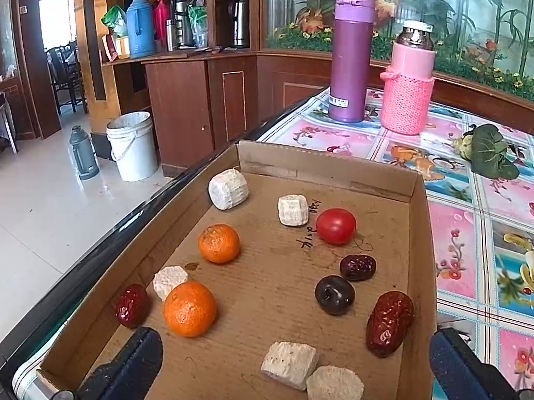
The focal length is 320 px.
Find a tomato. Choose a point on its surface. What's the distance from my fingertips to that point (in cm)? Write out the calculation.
Where the fingertips would meet: at (296, 318), depth ≈ 13.1 cm
Tomato: at (336, 223), depth ≈ 25.4 cm
Forward = object depth - fingertip depth = 25.4 - 13.1 = 12.3 cm
Right of the fingertips ≈ 3.3 cm
Down from the fingertips ≈ -4.5 cm
Straight-line distance = sqrt(forward^2 + right^2 + down^2) = sqrt(12.3^2 + 3.3^2 + (-4.5)^2) = 13.5 cm
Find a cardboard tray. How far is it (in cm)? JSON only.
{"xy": [210, 376], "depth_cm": 17.6}
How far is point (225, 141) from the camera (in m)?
1.583
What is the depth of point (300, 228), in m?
0.285
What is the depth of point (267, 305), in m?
0.219
